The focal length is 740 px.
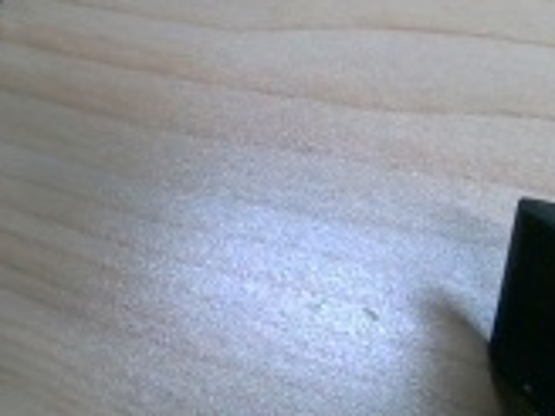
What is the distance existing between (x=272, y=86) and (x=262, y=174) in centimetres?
1.7

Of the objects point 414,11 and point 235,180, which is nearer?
point 235,180

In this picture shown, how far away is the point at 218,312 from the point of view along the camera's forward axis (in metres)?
0.104

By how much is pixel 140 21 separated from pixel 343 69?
35 millimetres

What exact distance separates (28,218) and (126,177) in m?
0.016

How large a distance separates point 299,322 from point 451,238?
0.088 feet

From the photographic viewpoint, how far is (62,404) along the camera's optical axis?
3.69 inches

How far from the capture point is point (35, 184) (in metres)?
0.107

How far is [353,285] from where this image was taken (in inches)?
4.30

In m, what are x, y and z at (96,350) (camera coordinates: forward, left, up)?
(0.098, 0.025, -0.019)

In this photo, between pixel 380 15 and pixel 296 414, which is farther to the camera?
pixel 380 15

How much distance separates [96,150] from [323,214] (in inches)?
1.41

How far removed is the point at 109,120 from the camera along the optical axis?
0.374 feet

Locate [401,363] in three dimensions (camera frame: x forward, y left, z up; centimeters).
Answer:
(10.5, -1.6, -2.1)

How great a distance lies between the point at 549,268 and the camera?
80 mm

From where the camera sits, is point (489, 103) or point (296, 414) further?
point (489, 103)

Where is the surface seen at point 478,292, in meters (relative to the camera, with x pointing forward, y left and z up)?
(0.112, -0.027, -0.012)

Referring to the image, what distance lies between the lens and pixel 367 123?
0.122 metres

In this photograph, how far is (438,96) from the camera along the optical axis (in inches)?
5.01

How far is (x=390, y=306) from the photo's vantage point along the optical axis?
0.109 m

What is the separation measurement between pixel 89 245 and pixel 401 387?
0.047m
